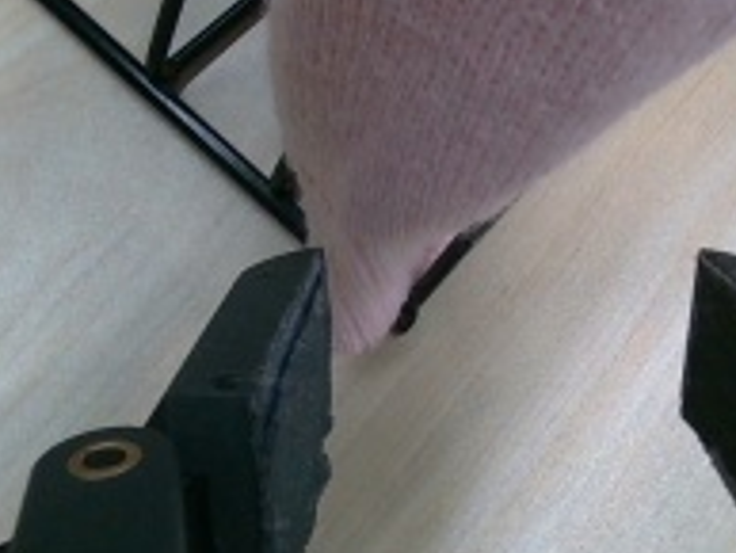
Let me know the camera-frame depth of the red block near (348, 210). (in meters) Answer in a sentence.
This image doesn't seem to have a red block in it.
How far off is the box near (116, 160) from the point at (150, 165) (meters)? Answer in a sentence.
I don't see any box in this image.
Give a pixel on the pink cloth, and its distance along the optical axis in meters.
(547, 17), 0.070 metres
